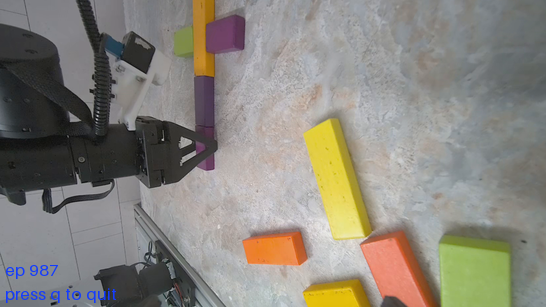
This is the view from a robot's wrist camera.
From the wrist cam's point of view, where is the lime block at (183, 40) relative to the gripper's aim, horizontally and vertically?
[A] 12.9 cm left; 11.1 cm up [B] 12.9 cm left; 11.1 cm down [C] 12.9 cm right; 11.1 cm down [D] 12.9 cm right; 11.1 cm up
A
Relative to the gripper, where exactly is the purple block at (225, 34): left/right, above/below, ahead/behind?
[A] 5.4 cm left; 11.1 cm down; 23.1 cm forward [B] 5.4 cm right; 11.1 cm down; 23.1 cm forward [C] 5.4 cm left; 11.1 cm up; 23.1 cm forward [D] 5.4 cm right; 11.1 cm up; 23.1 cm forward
C
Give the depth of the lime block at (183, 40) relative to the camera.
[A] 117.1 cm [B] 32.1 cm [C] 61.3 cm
B
